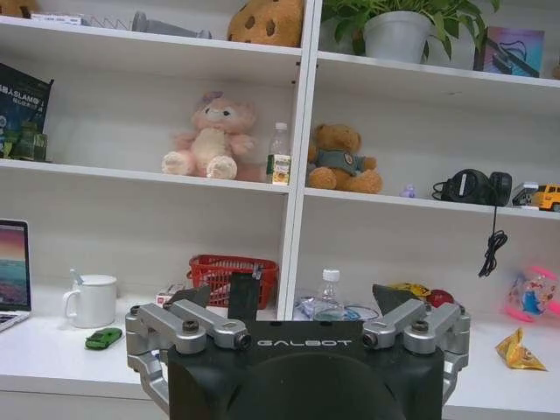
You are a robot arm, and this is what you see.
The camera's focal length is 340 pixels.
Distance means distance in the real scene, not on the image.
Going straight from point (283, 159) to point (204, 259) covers 41 cm.
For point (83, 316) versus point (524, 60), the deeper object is point (524, 60).
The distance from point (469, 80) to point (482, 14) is 38 cm.
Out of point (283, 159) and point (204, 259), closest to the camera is point (283, 159).
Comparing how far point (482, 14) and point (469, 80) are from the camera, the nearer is point (469, 80).
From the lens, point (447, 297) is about 99 cm away.
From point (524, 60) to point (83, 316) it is 129 cm.
